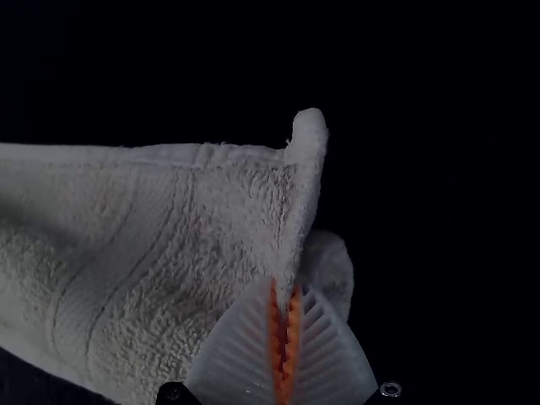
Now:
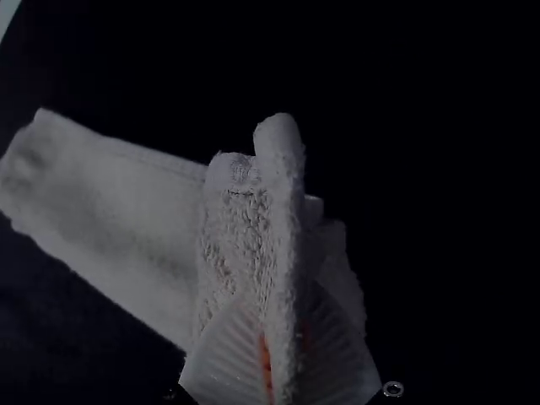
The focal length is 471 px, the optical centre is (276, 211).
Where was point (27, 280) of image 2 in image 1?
out of view
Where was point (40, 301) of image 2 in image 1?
out of view
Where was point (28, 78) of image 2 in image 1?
out of view
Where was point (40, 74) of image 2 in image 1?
out of view
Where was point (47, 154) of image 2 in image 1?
out of view
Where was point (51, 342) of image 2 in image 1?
out of view
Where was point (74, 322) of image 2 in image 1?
out of view
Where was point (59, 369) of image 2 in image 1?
out of view
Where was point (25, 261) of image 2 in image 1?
out of view
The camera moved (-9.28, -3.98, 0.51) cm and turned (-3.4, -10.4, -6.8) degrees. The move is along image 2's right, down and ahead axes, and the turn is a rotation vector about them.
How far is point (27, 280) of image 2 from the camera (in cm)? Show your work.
Match in image 1: out of view, so can't triangulate
Depth: about 36.1 cm
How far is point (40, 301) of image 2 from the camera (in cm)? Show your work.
Match in image 1: out of view, so can't triangulate
Depth: about 34.7 cm
